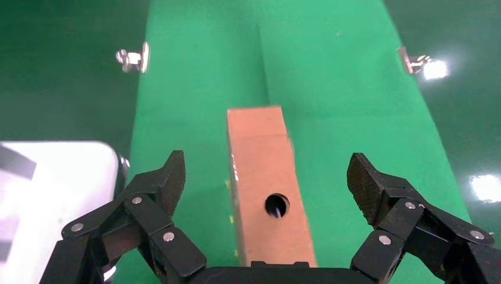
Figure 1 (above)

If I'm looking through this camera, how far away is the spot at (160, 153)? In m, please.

0.509

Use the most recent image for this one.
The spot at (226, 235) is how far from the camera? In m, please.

0.441

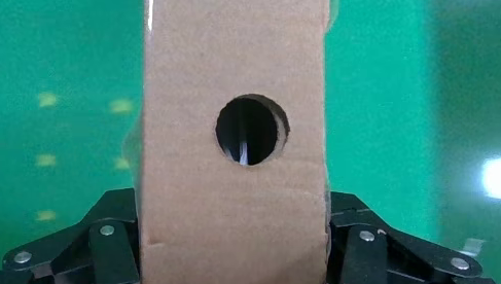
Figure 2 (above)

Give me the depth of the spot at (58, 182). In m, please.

0.430

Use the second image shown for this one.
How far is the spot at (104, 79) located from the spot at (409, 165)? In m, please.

0.353

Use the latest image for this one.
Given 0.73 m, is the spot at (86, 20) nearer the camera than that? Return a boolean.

True

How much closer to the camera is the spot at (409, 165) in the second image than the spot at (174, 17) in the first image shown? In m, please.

0.121

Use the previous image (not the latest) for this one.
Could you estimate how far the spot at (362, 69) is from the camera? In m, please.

0.565

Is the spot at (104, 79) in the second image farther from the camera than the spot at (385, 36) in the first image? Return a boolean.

False

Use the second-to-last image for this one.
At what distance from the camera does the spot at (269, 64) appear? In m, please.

0.579

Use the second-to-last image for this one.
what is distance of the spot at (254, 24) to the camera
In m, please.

0.625

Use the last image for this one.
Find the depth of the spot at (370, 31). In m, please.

0.554

